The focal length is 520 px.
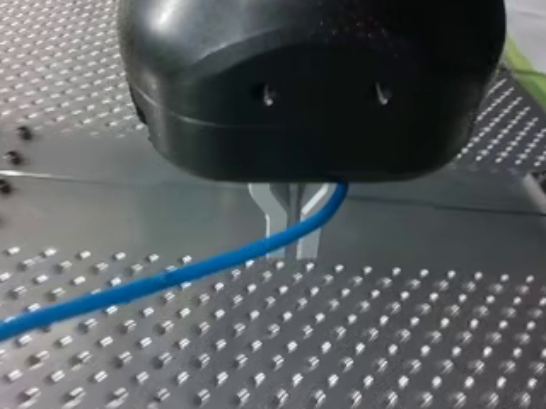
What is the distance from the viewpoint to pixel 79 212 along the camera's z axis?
33.1cm

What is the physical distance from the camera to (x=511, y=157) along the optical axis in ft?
1.60

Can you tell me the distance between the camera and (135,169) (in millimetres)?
374

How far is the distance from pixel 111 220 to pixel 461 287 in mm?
234

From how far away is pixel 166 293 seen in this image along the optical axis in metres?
0.29

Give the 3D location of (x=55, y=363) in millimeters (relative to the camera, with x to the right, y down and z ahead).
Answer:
(-108, 79, 252)

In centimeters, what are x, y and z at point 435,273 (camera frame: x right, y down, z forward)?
(11.0, 4.7, 35.3)

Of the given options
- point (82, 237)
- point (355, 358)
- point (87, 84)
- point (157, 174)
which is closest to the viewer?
point (355, 358)

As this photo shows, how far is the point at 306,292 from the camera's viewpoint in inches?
12.54

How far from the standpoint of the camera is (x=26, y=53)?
0.46m

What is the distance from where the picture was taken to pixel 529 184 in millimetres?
458

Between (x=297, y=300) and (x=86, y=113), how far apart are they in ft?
0.77

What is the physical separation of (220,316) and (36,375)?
0.322ft

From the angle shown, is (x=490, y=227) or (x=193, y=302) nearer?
(x=193, y=302)

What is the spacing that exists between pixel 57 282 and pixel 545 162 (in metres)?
0.43

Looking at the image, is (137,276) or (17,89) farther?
(17,89)

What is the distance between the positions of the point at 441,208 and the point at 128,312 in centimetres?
25.2

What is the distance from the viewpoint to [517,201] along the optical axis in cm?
43.7

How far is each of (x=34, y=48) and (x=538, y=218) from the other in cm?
45.9

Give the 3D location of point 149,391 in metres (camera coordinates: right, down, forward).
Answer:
(-0.061, 0.092, 0.251)

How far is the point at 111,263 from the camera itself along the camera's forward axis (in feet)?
1.00

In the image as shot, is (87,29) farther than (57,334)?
Yes

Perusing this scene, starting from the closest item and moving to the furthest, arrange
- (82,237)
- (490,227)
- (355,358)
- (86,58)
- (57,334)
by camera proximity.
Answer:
1. (57,334)
2. (355,358)
3. (82,237)
4. (490,227)
5. (86,58)
